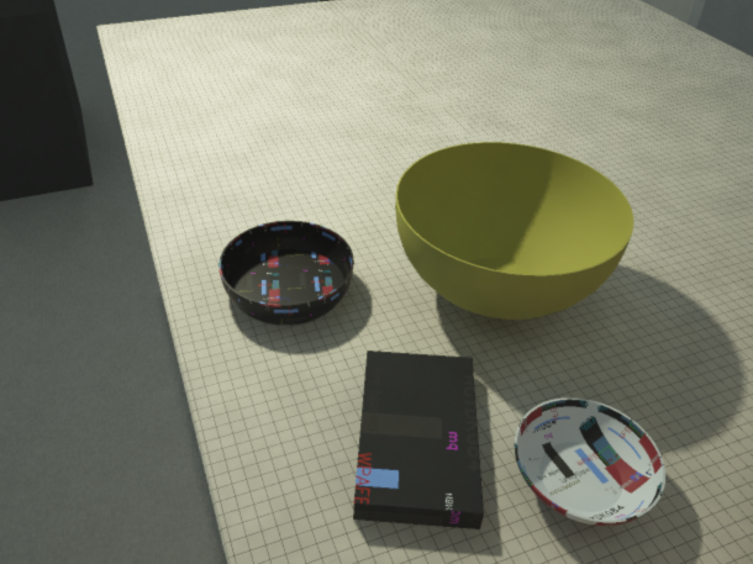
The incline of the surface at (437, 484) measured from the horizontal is 0°.
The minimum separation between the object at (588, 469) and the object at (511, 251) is 3 inches.
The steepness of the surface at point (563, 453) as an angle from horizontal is 0°.
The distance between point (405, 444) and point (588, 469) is 6 inches.
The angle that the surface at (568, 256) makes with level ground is 43°.
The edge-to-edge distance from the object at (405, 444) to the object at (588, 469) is 1 inch.
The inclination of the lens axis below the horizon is 41°.
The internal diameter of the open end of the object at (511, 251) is 8 inches.
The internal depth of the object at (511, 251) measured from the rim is 4 inches.
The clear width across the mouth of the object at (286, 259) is 5 inches.
